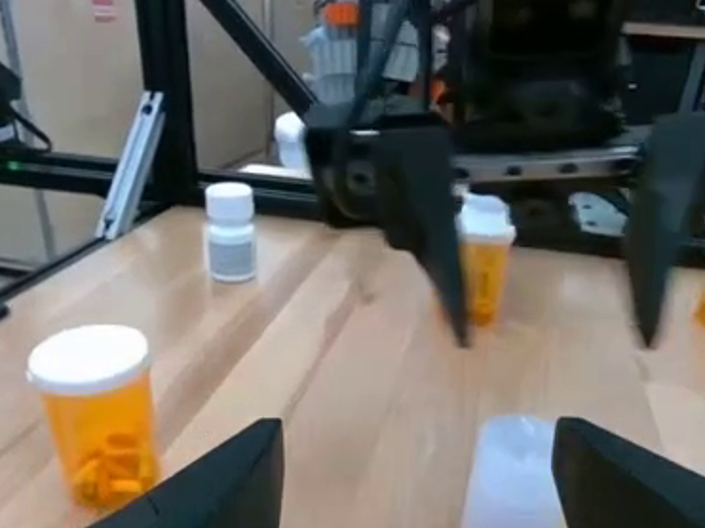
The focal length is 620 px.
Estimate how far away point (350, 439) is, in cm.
30.6
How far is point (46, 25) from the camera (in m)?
2.011
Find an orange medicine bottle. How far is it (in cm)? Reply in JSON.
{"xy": [86, 367], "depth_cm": 23.1}
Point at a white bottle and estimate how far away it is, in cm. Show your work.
Position in the image: (230, 196)
Edges: (229, 182), (232, 281)
Span in the image = sqrt((232 - 229)**2 + (281 - 182)**2) = 99 px
Actual span ~ 7.1 cm
Depth = focal length * actual span / span in the image = 620 * 7.1 / 99 = 44.5 cm
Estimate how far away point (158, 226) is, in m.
0.567
